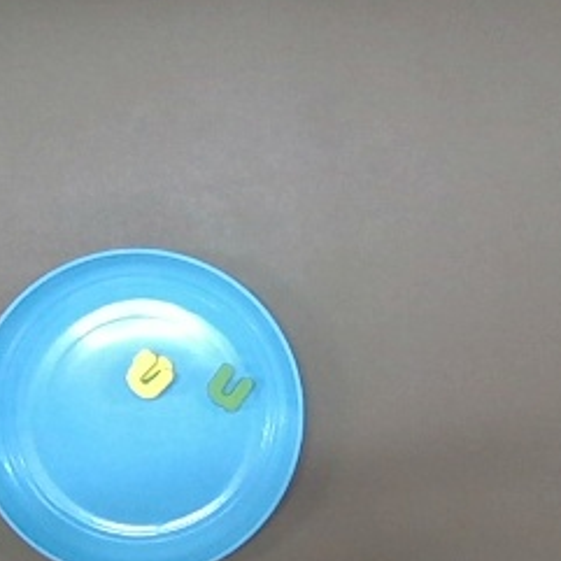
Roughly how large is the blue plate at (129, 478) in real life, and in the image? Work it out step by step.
Real size: about 19.6 cm
Edges: (18, 533), (252, 299)
Apparent size = sqrt((252 - 18)^2 + (533 - 299)^2) = 331 px
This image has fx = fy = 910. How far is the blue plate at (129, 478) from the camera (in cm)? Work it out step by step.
Distance from the camera = focal length * real size / apparent size = 910 * 19.6 / 331 = 53.9 cm
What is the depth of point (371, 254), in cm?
56.5
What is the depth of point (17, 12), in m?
0.553
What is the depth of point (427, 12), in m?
0.566
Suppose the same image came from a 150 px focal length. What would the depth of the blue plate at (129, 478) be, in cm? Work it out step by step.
Distance from the camera = focal length * real size / apparent size = 150 * 19.6 / 331 = 8.9 cm
